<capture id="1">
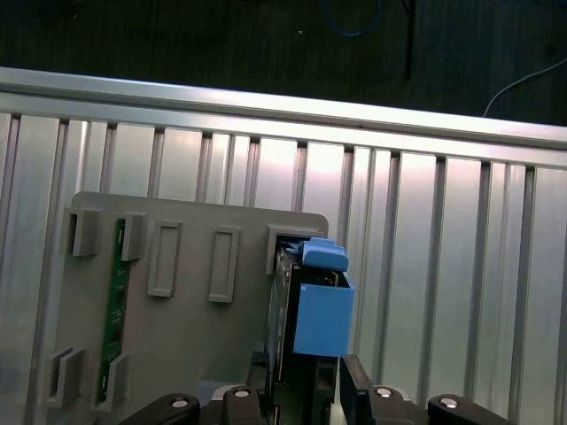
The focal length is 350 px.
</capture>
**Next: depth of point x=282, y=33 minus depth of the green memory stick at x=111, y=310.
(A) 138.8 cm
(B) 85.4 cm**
B

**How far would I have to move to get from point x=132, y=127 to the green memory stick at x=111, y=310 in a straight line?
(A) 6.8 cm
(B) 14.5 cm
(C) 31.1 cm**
B

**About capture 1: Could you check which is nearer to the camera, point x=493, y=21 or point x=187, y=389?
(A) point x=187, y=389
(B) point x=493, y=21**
A

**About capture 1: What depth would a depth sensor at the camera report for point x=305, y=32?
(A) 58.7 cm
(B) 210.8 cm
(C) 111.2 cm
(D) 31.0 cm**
C

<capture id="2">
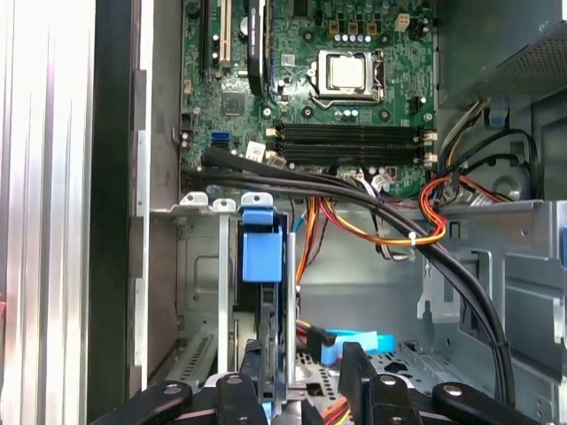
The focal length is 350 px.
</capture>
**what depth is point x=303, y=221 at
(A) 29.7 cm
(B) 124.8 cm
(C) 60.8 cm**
A

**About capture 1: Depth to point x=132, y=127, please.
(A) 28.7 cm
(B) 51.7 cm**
A

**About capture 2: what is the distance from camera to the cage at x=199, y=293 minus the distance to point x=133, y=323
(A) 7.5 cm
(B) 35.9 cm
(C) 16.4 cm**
C

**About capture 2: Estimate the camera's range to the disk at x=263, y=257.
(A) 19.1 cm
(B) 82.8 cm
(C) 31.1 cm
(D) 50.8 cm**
A

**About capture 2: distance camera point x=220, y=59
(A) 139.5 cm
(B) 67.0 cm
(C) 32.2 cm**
C

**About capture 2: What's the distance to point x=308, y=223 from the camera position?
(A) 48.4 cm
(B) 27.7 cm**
B

